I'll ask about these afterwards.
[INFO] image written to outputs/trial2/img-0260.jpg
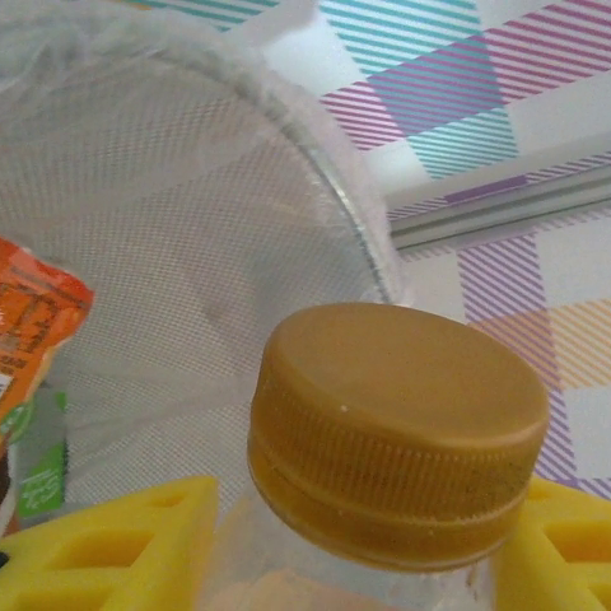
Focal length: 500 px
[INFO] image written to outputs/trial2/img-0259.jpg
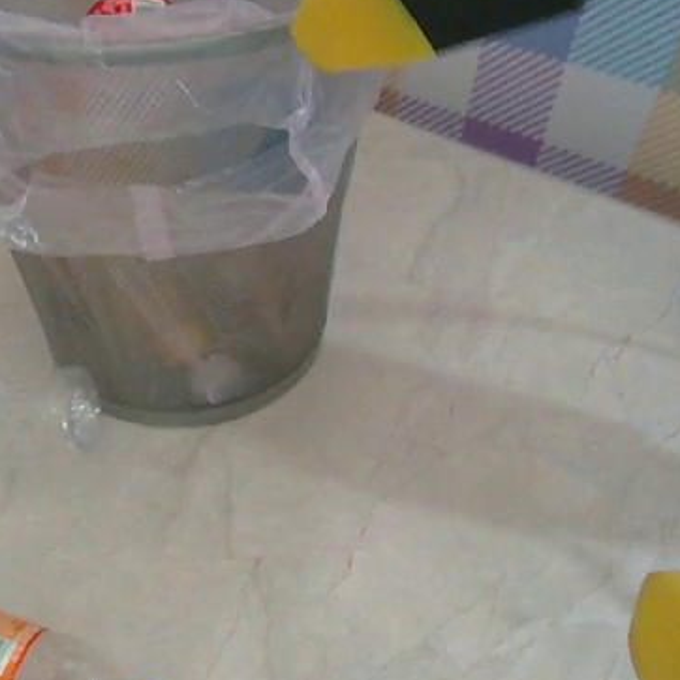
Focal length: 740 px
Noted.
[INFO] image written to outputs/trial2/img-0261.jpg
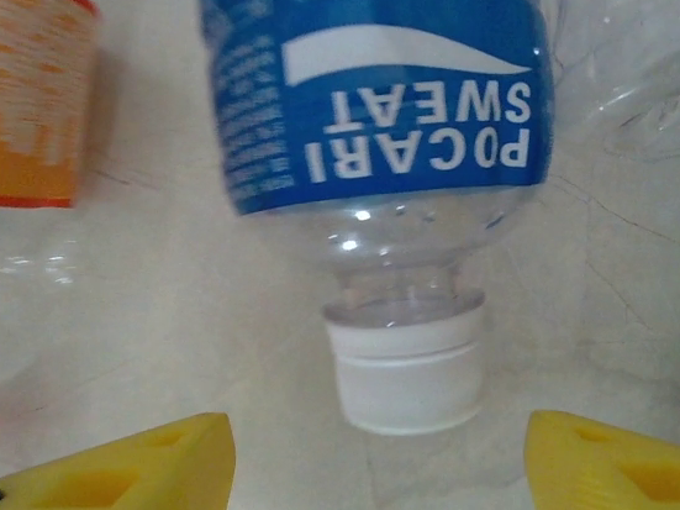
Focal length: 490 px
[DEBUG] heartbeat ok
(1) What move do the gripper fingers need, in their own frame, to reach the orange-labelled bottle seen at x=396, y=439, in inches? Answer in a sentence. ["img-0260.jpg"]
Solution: Travel 0.2 in right, 1.5 in up and 1.1 in back.
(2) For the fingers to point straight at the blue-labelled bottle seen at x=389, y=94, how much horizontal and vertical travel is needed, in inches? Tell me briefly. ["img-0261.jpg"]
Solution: 0.0 in right and 2.5 in up, then it's aligned.
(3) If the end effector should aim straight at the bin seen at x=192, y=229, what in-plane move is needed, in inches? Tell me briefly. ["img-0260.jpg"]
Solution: About 2.7 in left and 0.1 in up.
